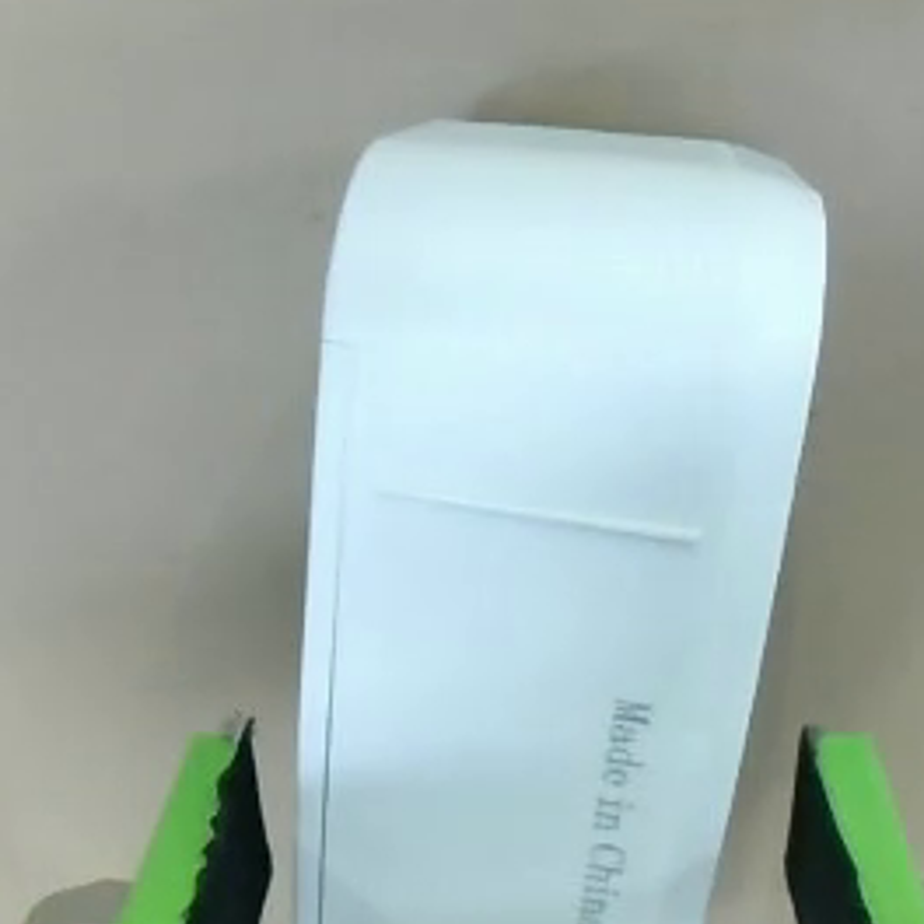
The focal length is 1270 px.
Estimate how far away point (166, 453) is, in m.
0.202
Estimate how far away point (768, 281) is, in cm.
11.0
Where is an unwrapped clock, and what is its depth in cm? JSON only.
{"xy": [554, 708], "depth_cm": 12.3}
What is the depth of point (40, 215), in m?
0.193
